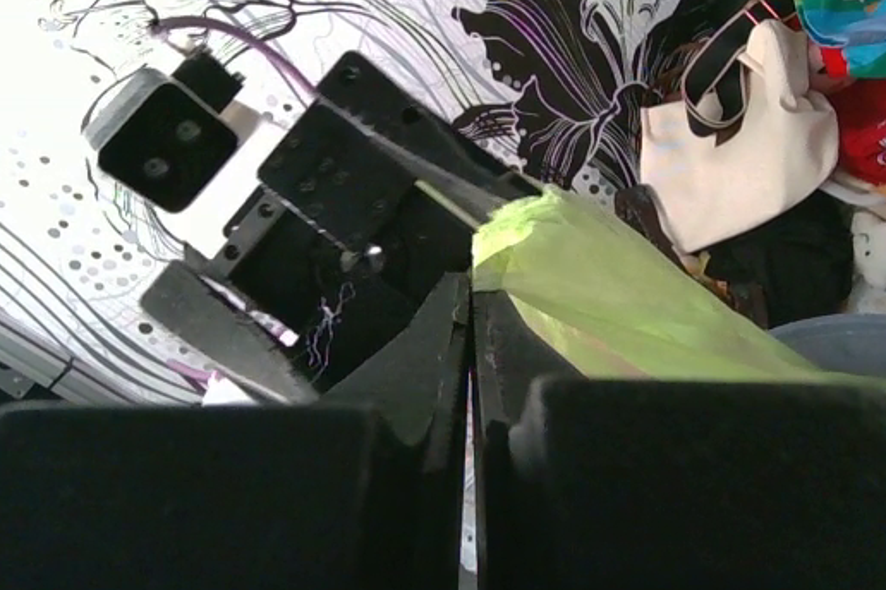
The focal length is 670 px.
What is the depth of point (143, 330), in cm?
82.0
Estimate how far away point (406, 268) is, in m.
0.232
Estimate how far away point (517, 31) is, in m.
0.866
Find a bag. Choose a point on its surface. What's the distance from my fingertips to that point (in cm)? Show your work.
Where the fingertips would meet: pixel (467, 282), depth ≈ 14.9 cm
Bag: pixel (715, 191), depth ≈ 82.9 cm
Forward = object depth − fingertip depth = 82.9 − 14.9 = 68.0 cm
Right of the fingertips ≈ 30.8 cm
Down from the fingertips ≈ -2.9 cm
Total distance = √(forward² + right² + down²) = √(68.0² + 30.8² + (-2.9)²) = 74.7 cm
